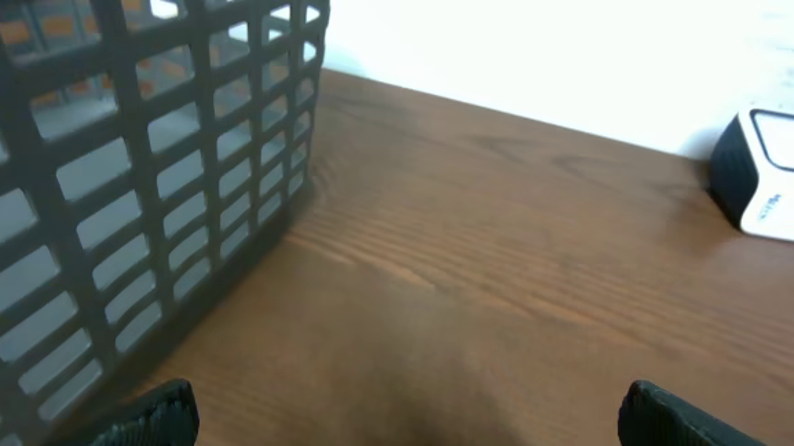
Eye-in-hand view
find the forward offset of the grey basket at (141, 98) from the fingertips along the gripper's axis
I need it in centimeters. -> That'd be 9.0 centimeters.
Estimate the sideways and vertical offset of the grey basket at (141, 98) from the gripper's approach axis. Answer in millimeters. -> In the gripper frame, pointing the fingers straight at the grey basket at (141, 98) calls for a shift of 91 millimeters left and 51 millimeters up.
